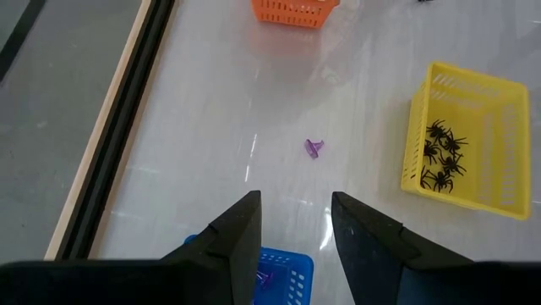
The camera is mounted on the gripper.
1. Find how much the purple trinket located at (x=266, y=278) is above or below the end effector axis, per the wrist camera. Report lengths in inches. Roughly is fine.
down: 6
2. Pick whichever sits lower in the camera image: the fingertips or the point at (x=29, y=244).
the point at (x=29, y=244)
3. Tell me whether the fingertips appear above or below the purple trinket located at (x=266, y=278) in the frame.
above
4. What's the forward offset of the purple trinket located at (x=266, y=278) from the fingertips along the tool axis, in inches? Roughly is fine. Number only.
5
